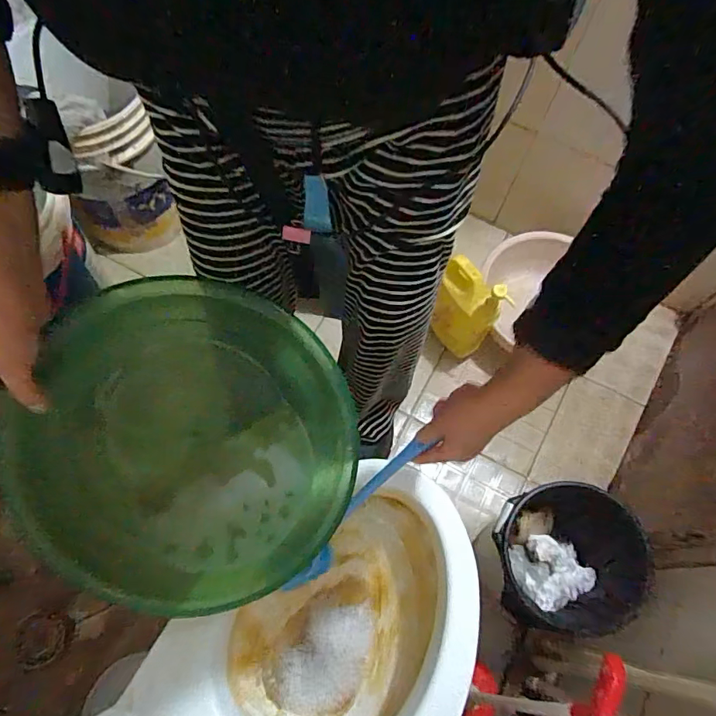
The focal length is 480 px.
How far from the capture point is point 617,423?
1.162 meters

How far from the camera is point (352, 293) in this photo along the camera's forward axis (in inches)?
27.29

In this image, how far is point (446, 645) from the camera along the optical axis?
56.8cm

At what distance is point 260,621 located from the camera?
2.255 ft

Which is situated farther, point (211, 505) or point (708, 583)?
point (708, 583)

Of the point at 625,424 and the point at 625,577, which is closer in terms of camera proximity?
the point at 625,577

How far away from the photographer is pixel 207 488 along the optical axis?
1.975 ft

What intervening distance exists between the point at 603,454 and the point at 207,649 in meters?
0.957

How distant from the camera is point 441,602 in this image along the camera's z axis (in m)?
0.613

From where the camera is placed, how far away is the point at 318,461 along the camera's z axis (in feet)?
1.989

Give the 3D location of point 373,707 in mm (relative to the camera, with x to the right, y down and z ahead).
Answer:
(22, 523, 638)

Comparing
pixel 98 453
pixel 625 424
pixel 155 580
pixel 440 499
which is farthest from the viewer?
pixel 625 424

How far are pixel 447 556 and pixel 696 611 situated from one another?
15.56 inches

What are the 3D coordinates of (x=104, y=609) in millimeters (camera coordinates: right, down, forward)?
(-528, 523, 898)

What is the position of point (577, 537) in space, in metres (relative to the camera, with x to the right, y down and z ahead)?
(0.425, 0.355, 0.901)

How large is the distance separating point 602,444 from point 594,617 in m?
0.438

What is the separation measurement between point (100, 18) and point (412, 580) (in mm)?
735

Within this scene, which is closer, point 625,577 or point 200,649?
point 200,649

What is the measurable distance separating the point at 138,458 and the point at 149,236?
2.507ft

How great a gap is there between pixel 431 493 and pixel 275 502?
223mm

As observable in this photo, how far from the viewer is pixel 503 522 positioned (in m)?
0.777

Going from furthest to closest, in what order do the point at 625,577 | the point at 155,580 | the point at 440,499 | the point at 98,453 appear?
the point at 625,577
the point at 440,499
the point at 98,453
the point at 155,580

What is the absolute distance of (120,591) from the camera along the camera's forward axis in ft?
1.681
